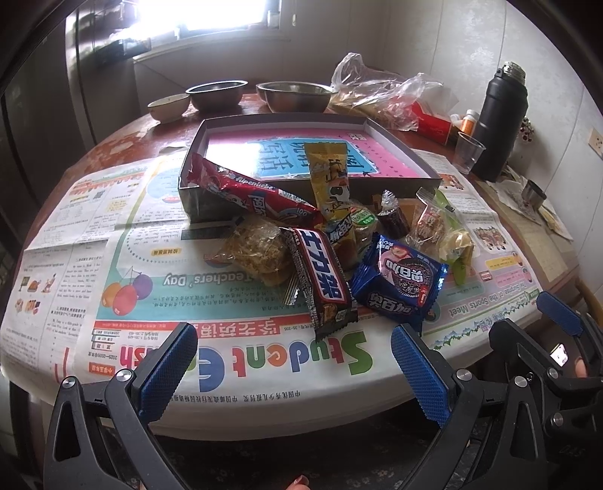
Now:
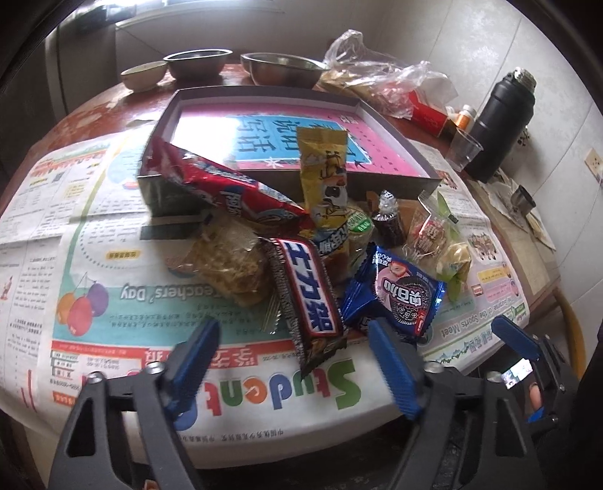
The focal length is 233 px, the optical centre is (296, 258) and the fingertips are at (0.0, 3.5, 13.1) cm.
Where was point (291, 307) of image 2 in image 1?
[306, 279]
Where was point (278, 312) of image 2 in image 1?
[297, 287]
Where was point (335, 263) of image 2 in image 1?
[344, 249]
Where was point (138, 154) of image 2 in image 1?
[174, 175]
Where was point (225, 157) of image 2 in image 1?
[250, 174]
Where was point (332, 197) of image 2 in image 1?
[337, 195]
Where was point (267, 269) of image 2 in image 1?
[287, 253]
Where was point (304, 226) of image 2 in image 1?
[317, 221]
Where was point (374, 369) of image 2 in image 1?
[385, 342]
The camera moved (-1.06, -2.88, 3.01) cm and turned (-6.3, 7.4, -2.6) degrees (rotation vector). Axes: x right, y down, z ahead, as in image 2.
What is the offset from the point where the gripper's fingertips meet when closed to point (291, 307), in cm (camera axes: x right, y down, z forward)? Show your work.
Match in image 1: (306, 279)
Lens distortion: small
Without the rotation = (306, 279) rotated by (6.3, -7.4, 2.6) degrees = (275, 253)
Shift in y = 253 − 307 = -54 px
Pixels from centre = 253 − 258 = -5 px
Depth = (focal length × move down − pixels from centre × move ahead) ÷ shift = (233 × (-2.88) − (-5) × 3.01) ÷ (-54) = (-671.04 − (-15.05)) ÷ (-54) = -655.99 ÷ (-54) = 12.1 cm
Right of the camera = (x − centre x) × depth ÷ focal length = (291 − 296) × 12.1 ÷ 233 = -0.3 cm
Down from the camera = (y − centre y) × depth ÷ focal length = (307 − 258) × 12.1 ÷ 233 = 2.5 cm
From the fingertips = (right, down, depth) − fingertips = (-0.3, 2.5, 12.1) − (0.0, 3.5, 13.1) = (-0.3, -1.0, -1.0) cm
Between the fingers? maybe
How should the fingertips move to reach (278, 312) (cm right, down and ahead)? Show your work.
Match in image 1: (297, 287)
Lens distortion: small
Without the rotation = (297, 287) rotated by (6.3, -7.4, 2.6) degrees = (266, 261)
Shift in y = 261 − 312 = -51 px
Pixels from centre = 261 − 258 = 3 px
Depth = (focal length × move down − pixels from centre × move ahead) ÷ shift = (233 × (-2.88) − 3 × 3.01) ÷ (-51) = (-671.04 − 9.03) ÷ (-51) = -680.07 ÷ (-51) = 13.3 cm
Right of the camera = (x − centre x) × depth ÷ focal length = (278 − 296) × 13.3 ÷ 233 = -1.0 cm
Down from the camera = (y − centre y) × depth ÷ focal length = (312 − 258) × 13.3 ÷ 233 = 3.1 cm
From the fingertips = (right, down, depth) − fingertips = (-1.0, 3.1, 13.3) − (0.0, 3.5, 13.1) = (-1.0, -0.4, 0.2) cm
Between the fingers? yes
